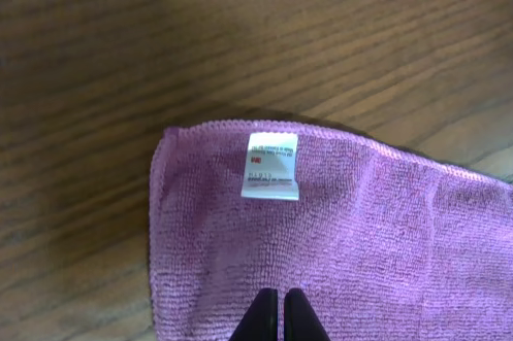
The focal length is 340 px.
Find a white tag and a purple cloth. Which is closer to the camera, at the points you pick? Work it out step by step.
White tag: at (268, 183), depth ≈ 13.6 cm
Purple cloth: at (445, 264), depth ≈ 16.6 cm
Comparison: 13.6 < 16.6
Closer to the camera: white tag
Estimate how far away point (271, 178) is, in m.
0.136
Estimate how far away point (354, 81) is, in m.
0.157
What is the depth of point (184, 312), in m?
0.125
